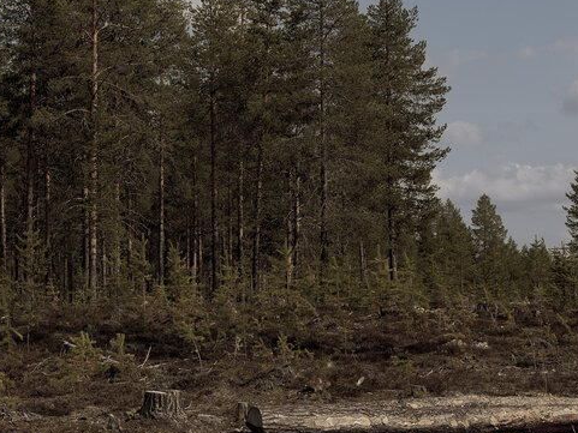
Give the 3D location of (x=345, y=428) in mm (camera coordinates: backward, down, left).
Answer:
(-9821, 2999, -782)

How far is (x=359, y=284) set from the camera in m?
21.1

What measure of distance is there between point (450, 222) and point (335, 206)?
42.3 metres

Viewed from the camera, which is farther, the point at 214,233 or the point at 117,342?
the point at 214,233

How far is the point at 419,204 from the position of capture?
1547 inches

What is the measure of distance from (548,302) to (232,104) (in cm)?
1641

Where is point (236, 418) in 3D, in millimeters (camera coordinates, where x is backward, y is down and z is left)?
(-10796, 3182, 838)

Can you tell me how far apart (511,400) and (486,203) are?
55.8 m

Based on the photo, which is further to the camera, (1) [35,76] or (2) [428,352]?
(1) [35,76]

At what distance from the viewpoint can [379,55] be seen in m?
39.0

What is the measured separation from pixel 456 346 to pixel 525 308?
7.53m

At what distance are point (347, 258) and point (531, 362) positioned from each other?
794 centimetres

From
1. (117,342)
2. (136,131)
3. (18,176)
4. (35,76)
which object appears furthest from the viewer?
(18,176)

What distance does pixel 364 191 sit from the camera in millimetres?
34292

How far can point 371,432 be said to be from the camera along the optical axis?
9.89 m

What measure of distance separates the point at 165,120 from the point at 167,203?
64.2 ft

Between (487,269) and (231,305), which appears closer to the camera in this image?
(231,305)

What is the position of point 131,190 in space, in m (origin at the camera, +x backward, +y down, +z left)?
(-30.28, -1.19, 7.02)

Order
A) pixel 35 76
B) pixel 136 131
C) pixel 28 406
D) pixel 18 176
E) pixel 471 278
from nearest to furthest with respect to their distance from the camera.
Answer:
pixel 28 406
pixel 136 131
pixel 35 76
pixel 18 176
pixel 471 278

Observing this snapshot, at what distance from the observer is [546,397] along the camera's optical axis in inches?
430

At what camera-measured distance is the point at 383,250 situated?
50340mm

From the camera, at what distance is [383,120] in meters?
34.5

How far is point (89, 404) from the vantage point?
1204 cm
